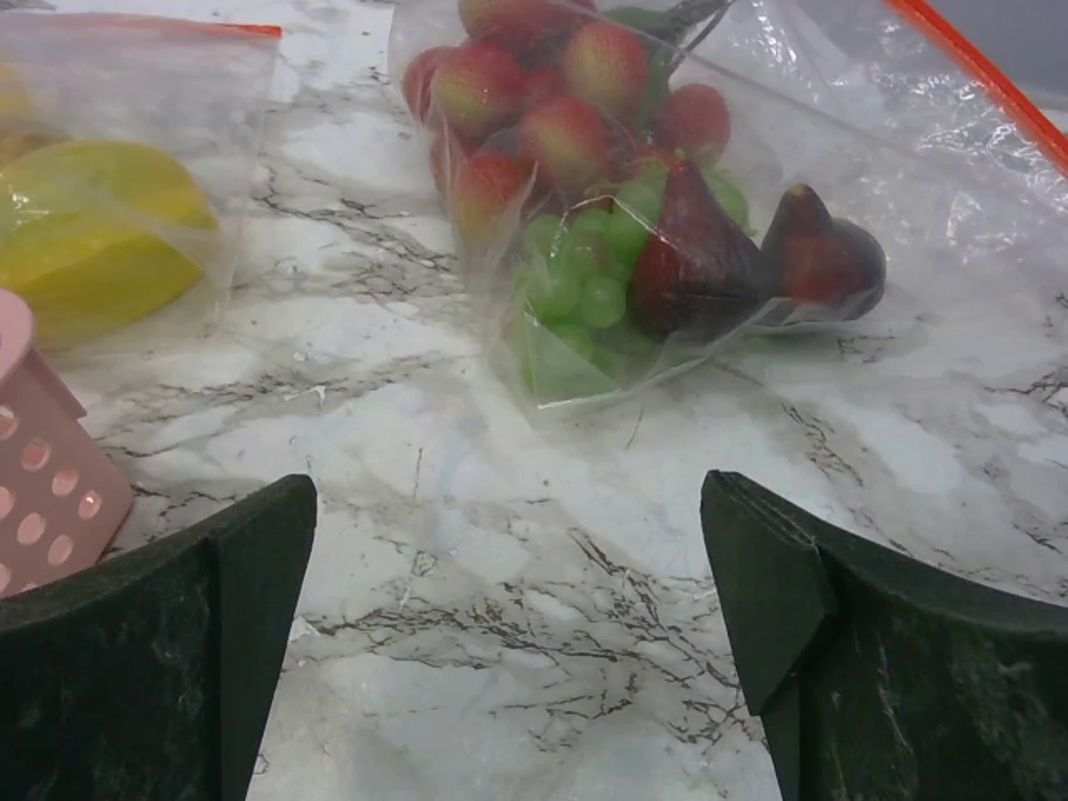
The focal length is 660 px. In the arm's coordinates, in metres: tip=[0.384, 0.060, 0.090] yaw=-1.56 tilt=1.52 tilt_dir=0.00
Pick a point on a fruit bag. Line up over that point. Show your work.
Fruit bag: at (901, 151)
Where the gripper would land: (500, 604)
Offset right in the image ~ 0.168 m
Offset up in the image ~ 0.175 m
Image right, in the arm's axes = (cos(yaw), sin(yaw)) = (cos(-1.56), sin(-1.56)) = (0.011, -1.000)
Image up, in the arm's axes = (-sin(yaw), cos(yaw)) = (1.000, 0.011)
Move = offset right * image right + offset up * image up = 0.168 * (0.011, -1.000) + 0.175 * (1.000, 0.011) = (0.177, -0.166) m
Target = tip + move = (0.384, 0.060) + (0.177, -0.166) = (0.561, -0.106) m
Length of the move = sqrt(0.177**2 + (-0.166)**2) = 0.243 m
Lined up before moving (within 0.02 m)? 0.243 >= 0.02, so no
